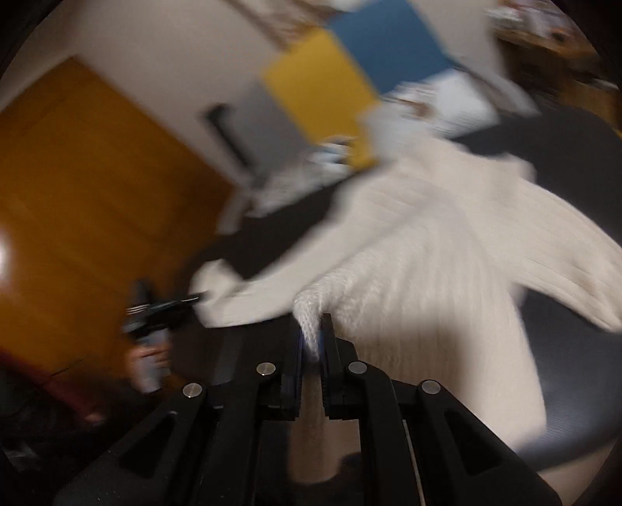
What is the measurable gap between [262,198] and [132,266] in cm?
87.7

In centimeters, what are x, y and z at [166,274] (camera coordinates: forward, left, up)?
(128.7, 85.7, -9.3)

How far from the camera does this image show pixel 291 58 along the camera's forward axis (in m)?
0.756

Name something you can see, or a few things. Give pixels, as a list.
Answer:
- orange door [78,202]
- dark bed cover [564,148]
- cream knitted sweater [435,273]

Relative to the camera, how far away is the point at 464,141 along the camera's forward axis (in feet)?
1.089

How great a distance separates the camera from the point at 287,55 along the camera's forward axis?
749 mm

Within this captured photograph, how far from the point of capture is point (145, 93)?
108.0 cm

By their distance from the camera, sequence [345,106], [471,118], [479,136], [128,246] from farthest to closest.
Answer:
1. [128,246]
2. [345,106]
3. [471,118]
4. [479,136]

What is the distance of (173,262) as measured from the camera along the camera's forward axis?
1.341 meters

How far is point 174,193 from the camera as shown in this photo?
4.658 ft

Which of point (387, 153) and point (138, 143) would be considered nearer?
point (387, 153)

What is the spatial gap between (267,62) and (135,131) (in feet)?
3.490

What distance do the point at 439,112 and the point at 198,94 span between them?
1348 mm

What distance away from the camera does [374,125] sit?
0.730 meters

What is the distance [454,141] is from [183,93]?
1554mm

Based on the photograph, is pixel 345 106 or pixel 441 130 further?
pixel 345 106

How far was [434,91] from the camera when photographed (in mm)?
571

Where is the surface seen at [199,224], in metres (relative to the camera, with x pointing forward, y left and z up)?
(1.549, 0.752, 0.253)
